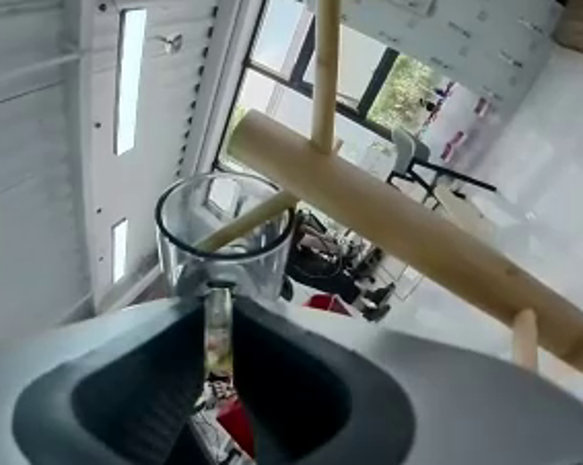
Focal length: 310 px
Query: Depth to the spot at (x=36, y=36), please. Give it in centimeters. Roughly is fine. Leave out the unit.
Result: 119
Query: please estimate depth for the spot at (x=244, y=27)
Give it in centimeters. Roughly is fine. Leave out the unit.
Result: 288
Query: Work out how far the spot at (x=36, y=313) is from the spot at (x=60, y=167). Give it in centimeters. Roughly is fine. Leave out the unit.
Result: 202
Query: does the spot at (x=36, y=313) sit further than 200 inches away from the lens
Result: no
